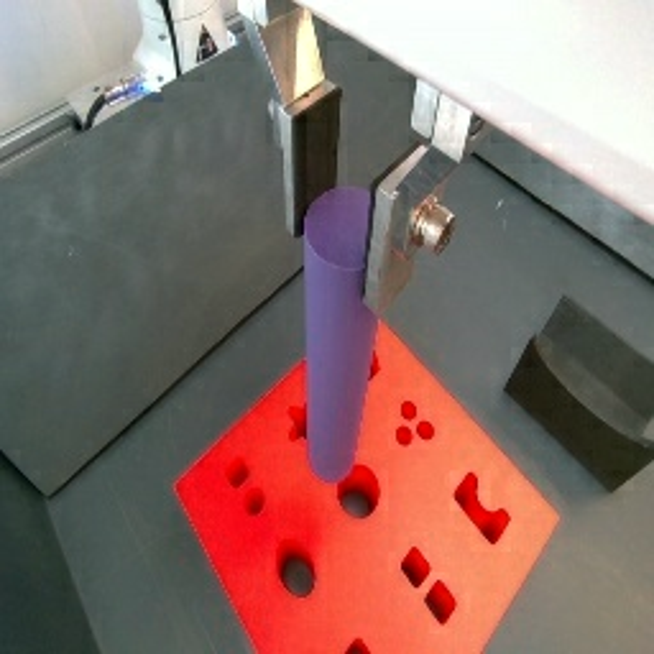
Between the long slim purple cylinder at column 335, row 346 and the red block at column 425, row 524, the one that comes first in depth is the long slim purple cylinder.
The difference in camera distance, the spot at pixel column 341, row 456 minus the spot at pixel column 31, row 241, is -12.2 cm.
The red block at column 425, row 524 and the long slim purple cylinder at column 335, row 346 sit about 20.5 cm from each other.
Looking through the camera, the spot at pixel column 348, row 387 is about 19.1 cm away.
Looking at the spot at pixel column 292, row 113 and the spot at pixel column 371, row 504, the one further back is the spot at pixel column 371, row 504.
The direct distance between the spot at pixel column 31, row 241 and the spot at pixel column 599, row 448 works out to 53.9 cm.
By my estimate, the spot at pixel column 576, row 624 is 33.3 cm from the camera.
